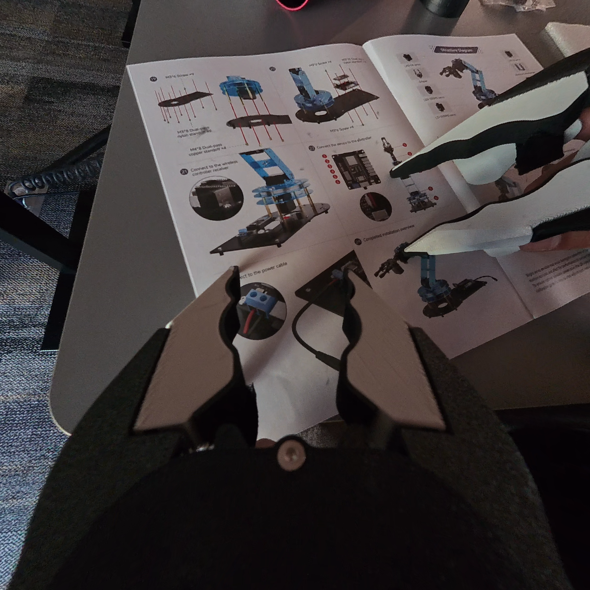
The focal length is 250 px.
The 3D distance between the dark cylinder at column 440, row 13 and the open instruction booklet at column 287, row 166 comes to 29.0 centimeters.
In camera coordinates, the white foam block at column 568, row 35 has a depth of 29.8 centimeters.
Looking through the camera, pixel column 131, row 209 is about 15.7 centimeters away.
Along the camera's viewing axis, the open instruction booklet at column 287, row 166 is 18.5 centimeters out.
